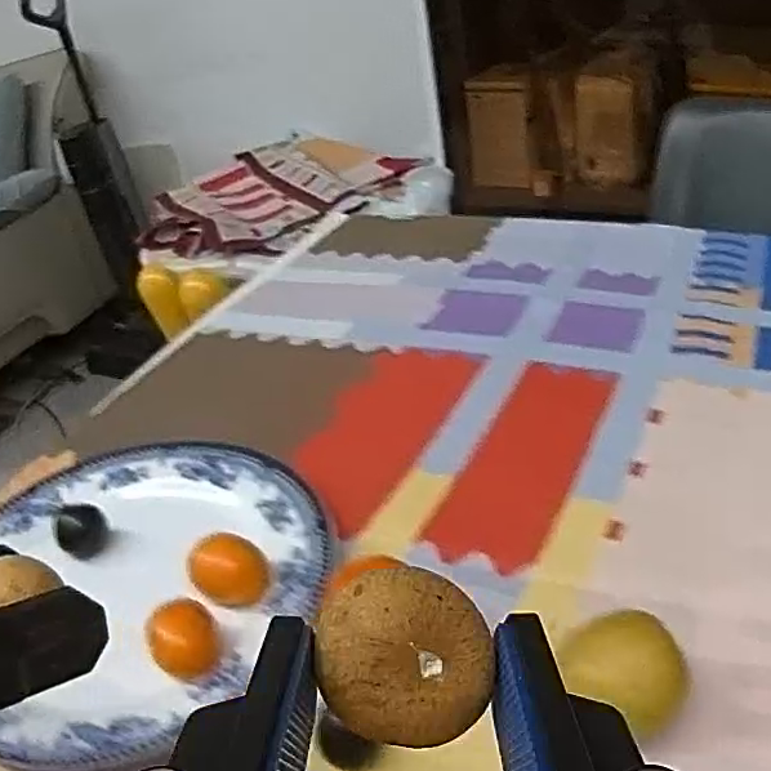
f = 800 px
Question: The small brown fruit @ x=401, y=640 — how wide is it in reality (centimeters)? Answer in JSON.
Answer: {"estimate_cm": 2.5}

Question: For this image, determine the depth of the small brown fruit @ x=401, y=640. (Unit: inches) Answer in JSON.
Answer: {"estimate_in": 4.2}

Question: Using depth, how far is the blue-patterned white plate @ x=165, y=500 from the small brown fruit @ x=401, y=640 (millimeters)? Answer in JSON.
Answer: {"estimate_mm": 338}

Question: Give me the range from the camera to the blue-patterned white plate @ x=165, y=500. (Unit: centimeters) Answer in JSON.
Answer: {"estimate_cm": 41.8}

